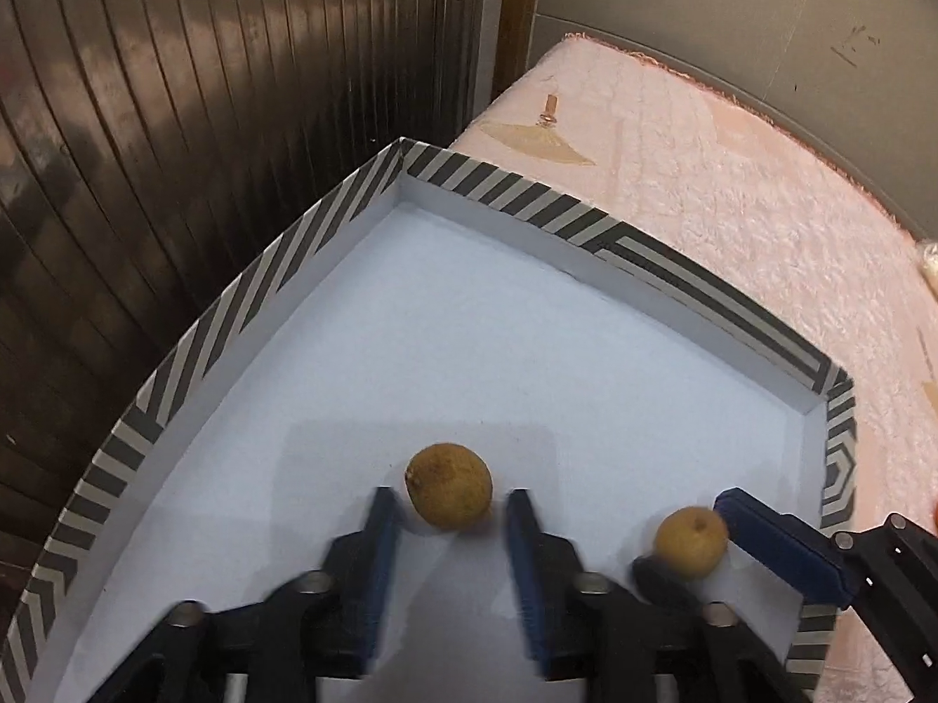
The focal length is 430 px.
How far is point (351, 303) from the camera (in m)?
0.16
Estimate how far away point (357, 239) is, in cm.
16.7
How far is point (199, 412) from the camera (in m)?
0.13
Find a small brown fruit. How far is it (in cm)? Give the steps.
Pixel: (450, 485)
Edges: (448, 443), (448, 531)
Span in pixels = 531 - 443 = 88 px
Real span: about 2.4 cm
Distance = focal length * real span / span in pixels = 430 * 2.4 / 88 = 11.7 cm
